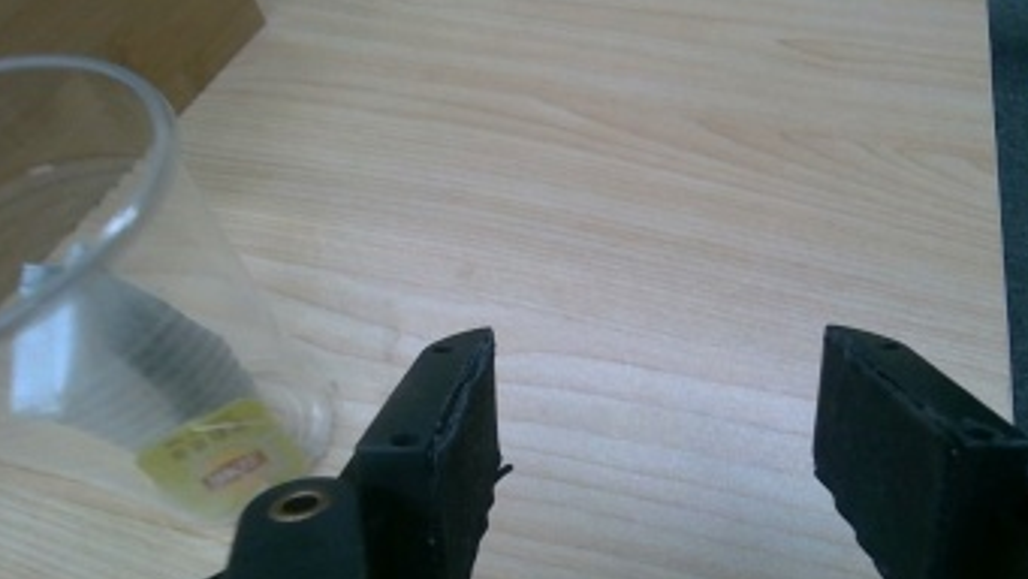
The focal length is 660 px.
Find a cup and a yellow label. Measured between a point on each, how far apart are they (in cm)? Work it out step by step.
Cup: pixel (134, 366), depth ≈ 10.6 cm
Yellow label: pixel (233, 453), depth ≈ 14.1 cm
Offset in the image plane ≈ 2.1 cm
Depth offset = 14.1 − 10.6 = 3.5 cm
Total distance = √(offset in the image plane² + depth offset²) = √(2.1² + 3.5²) = 4.1 cm
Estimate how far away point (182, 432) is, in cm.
12.4
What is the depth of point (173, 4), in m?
0.246
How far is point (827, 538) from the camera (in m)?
0.159
